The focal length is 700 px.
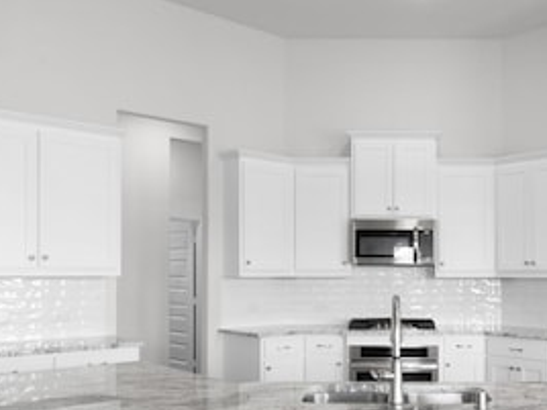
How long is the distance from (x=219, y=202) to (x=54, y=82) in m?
1.56

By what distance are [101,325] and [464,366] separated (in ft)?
9.42

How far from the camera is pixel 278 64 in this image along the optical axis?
6.67 metres

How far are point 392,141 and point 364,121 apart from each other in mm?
582

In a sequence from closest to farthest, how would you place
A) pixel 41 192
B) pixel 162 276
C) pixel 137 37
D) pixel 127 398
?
pixel 127 398, pixel 41 192, pixel 137 37, pixel 162 276

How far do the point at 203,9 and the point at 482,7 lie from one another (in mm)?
2278

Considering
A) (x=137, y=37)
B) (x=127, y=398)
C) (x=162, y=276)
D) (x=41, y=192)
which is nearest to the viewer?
(x=127, y=398)

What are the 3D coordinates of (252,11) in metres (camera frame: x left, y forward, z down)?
(0.15, 6.09, -1.57)

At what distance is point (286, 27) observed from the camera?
21.1ft

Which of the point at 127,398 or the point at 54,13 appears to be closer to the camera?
the point at 127,398

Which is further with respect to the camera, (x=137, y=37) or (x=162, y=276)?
(x=162, y=276)

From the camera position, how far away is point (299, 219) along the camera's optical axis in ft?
20.1

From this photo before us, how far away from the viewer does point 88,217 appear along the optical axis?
16.4 feet

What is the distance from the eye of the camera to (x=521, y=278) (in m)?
5.88

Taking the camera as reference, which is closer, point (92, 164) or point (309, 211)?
point (92, 164)

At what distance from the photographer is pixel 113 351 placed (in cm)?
478

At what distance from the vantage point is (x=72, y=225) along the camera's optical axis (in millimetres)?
4928

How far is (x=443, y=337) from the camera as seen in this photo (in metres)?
5.63

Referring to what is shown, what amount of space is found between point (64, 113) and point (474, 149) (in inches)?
135

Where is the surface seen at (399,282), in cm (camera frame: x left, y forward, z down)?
(-114, 624, 70)

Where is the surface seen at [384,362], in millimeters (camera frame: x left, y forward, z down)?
(-917, 5647, 1298)

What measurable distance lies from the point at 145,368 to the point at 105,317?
2143 mm

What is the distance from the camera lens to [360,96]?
6512 mm
